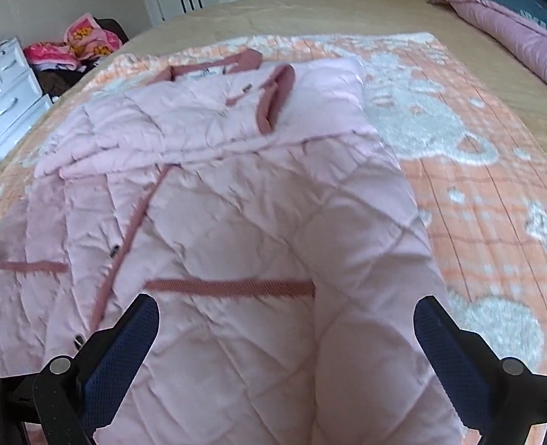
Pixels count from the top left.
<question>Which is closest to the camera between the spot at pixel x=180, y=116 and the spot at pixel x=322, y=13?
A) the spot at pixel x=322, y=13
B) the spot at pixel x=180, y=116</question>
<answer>B) the spot at pixel x=180, y=116</answer>
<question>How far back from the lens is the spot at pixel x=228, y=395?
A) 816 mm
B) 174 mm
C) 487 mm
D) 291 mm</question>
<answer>B) 174 mm</answer>
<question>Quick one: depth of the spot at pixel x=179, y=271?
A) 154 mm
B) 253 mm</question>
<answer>B) 253 mm</answer>
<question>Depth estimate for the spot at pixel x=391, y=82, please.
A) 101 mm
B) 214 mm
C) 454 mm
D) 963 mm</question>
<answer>C) 454 mm</answer>
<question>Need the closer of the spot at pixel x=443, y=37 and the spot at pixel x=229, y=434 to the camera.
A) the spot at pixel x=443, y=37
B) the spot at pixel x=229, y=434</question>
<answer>B) the spot at pixel x=229, y=434</answer>
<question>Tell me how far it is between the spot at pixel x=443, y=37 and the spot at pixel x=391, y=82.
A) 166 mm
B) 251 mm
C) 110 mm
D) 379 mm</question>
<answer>D) 379 mm</answer>
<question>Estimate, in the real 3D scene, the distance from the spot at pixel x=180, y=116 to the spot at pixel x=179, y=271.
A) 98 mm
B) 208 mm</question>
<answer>B) 208 mm</answer>
